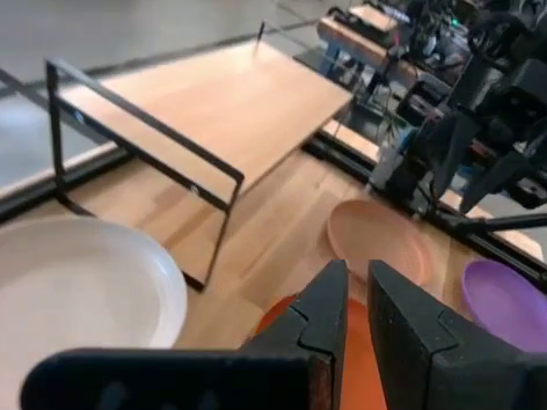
**Question:** Sideways, where's the cream plate @ (x=58, y=288) compared to the fingertips? Reply in plain English.
**Answer:** Roughly 0.27 m to the left for the cream plate @ (x=58, y=288).

**Question:** How far does the TCP still need to travel forward to reach the level of the cream plate @ (x=58, y=288)? Reply in plain English.
**Answer:** I'd say 0.22 m.

**Question:** How far vertically does the cream plate @ (x=58, y=288) sit from the gripper's forward line, in the gripper's own frame? Reply in plain English.
**Answer:** Jog 0.14 m down.

